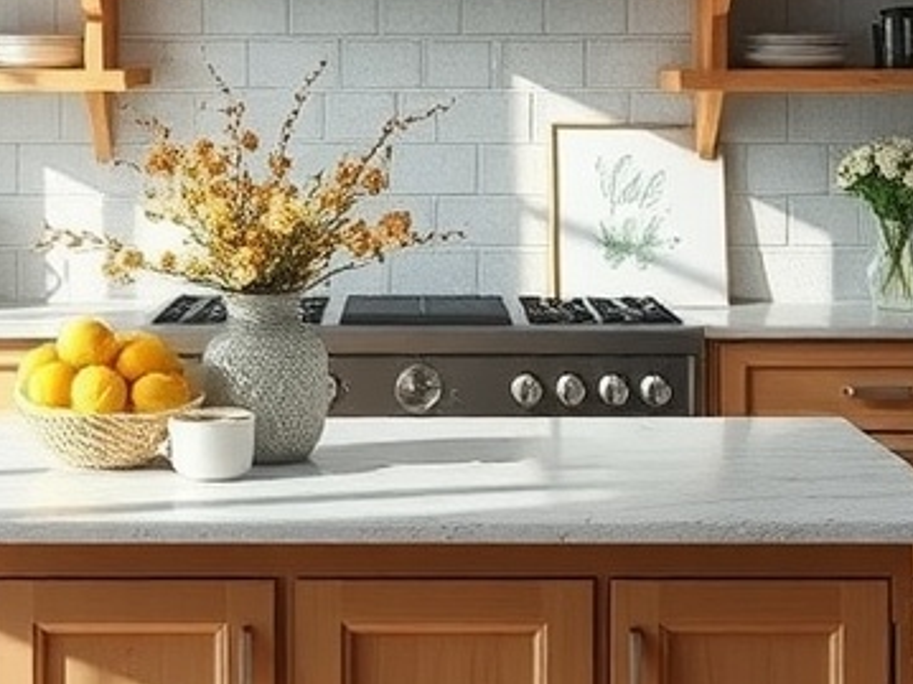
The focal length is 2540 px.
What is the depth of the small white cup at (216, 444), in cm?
359.4
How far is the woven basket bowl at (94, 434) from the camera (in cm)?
361.1
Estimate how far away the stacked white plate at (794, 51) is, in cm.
547.7
